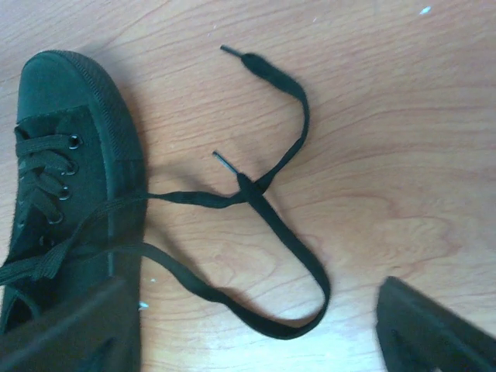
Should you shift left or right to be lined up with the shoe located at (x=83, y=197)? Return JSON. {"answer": "left"}
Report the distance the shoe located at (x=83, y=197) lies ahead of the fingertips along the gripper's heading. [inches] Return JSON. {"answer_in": 3.6}
